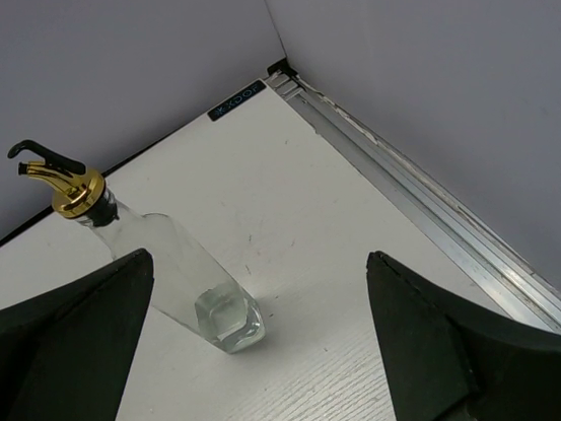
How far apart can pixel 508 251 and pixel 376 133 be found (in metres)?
0.241

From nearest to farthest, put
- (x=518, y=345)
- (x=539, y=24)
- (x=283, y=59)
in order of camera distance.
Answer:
(x=518, y=345) → (x=539, y=24) → (x=283, y=59)

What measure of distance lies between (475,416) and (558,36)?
27.3 cm

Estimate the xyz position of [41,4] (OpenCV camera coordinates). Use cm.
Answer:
(-31.0, -26.7, 50.9)

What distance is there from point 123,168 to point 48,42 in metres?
0.217

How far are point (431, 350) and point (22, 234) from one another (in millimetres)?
748

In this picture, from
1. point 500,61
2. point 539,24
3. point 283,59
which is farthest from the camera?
point 283,59

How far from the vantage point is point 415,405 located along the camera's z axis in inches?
3.90

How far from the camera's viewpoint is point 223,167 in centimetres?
60.0

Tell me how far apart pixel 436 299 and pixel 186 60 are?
2.070ft

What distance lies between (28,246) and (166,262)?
47.9cm

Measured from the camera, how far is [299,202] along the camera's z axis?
1.698ft

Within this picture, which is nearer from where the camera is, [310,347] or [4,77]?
[310,347]

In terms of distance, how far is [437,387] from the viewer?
0.086 m

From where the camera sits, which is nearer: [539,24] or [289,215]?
[539,24]

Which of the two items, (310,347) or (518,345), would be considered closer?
(518,345)

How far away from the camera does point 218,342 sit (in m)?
0.402

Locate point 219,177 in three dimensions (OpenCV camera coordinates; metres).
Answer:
(-0.091, -0.050, 0.593)

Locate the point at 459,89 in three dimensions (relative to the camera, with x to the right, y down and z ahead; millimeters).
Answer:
(164, -111, 365)

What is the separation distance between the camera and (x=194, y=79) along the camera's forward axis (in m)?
0.666

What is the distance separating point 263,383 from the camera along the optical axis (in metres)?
0.403

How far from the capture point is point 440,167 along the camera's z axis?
0.477m

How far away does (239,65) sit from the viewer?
683 millimetres
